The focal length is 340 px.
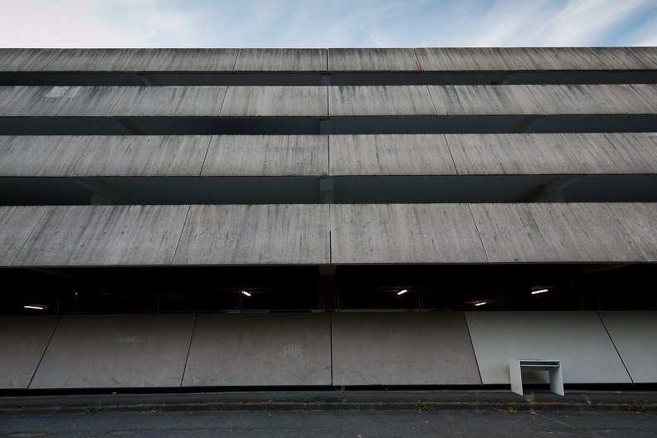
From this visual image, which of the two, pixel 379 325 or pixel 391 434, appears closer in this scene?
pixel 391 434

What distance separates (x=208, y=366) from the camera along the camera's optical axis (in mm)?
7754

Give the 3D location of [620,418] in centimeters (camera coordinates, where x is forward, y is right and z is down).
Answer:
(577, 489, 335)

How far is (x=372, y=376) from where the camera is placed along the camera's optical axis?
7664mm

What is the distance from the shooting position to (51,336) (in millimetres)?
8227

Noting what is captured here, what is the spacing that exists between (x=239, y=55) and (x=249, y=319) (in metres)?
8.95

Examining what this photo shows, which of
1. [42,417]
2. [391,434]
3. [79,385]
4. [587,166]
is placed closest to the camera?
[391,434]

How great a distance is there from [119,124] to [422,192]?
9.48 metres

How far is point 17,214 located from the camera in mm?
8055

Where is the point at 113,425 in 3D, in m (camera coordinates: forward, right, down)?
(5.49, -3.43, 3.29)

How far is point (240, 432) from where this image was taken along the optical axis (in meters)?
5.20

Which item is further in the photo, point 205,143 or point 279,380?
point 205,143

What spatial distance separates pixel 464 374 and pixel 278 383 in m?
4.17

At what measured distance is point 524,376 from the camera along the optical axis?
7824 millimetres

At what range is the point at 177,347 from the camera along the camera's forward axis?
8.02 meters

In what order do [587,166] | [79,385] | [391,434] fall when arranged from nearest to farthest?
[391,434] < [79,385] < [587,166]

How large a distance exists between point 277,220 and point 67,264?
4.50m

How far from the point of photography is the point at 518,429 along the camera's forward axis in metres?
5.25

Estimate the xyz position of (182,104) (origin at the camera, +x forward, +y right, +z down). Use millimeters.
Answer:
(10398, -4423, -3446)

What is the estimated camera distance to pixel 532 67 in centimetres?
1163

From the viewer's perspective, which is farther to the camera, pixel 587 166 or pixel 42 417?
pixel 587 166

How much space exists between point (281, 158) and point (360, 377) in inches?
224

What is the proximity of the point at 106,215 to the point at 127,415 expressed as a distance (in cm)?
438
